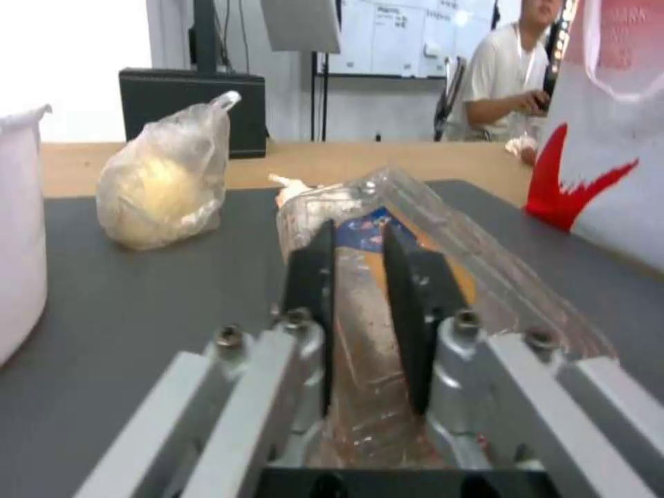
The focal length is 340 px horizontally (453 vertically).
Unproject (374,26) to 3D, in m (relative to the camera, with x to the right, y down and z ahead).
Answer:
(0.345, -1.359, 2.700)

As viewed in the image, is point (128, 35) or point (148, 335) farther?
point (128, 35)

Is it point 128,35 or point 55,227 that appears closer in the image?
point 55,227

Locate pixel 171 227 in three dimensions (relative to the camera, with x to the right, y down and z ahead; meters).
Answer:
(-0.125, -0.014, 0.261)

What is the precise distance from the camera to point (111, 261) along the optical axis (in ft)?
0.80

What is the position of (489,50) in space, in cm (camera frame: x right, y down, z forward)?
(87.1, -83.2, 184.0)

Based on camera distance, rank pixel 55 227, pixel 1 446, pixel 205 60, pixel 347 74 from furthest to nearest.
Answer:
pixel 347 74, pixel 205 60, pixel 55 227, pixel 1 446

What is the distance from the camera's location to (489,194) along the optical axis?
17.15 inches

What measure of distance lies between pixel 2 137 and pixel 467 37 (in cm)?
350.1

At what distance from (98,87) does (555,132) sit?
0.68 metres

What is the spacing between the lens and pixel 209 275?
0.23m

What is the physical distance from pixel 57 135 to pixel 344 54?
2.41 m

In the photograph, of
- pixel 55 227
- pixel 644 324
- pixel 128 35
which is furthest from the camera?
pixel 128 35

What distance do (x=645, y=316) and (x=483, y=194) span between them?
0.22m

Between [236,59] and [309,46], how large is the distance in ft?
3.85

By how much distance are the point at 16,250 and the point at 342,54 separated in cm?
278.1

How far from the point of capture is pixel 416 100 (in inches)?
126.49

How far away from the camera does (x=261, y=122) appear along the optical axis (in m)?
0.52

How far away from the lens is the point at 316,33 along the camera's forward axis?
1616mm

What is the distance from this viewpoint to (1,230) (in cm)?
15.5

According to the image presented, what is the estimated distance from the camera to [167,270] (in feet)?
0.78

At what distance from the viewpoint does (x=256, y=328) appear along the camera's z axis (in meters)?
0.20

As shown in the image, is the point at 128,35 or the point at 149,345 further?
the point at 128,35
